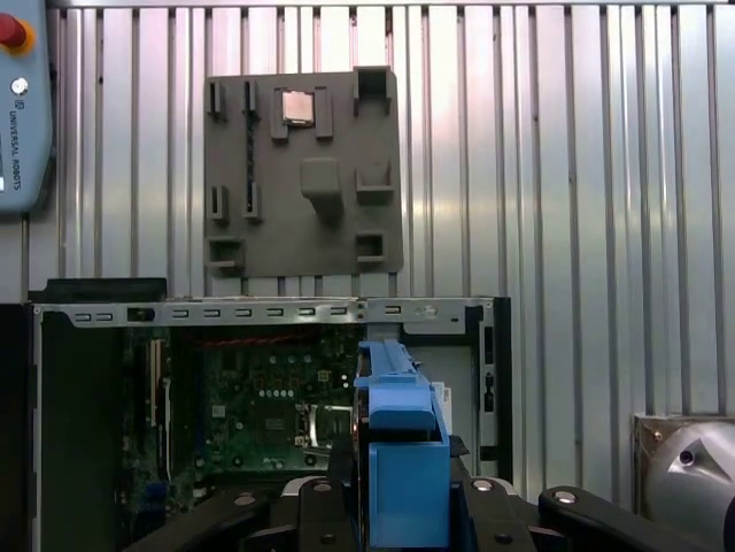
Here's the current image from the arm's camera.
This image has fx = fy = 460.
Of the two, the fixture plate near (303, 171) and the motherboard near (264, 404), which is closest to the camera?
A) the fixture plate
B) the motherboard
A

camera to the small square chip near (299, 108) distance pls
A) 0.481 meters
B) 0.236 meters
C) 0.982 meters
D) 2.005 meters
A

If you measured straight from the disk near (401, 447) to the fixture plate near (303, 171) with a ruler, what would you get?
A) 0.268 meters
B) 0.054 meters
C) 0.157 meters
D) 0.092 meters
A

